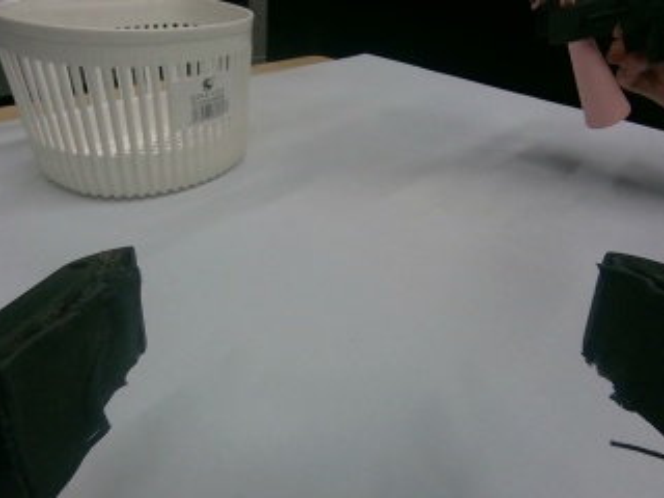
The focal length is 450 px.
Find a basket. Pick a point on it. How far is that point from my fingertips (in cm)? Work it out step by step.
Where the fingertips would meet: at (359, 279), depth ≈ 11.4 cm
Basket: at (125, 94), depth ≈ 24.6 cm
Ahead = object depth - fingertip depth = 24.6 - 11.4 = 13.2 cm
Right of the fingertips ≈ -11.7 cm
Down from the fingertips ≈ -9.2 cm
Distance = √(ahead² + right² + down²) = √(13.2² + (-11.7)² + (-9.2)²) = 19.9 cm
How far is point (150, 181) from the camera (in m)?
0.283
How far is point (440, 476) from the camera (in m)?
0.157
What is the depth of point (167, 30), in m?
0.239
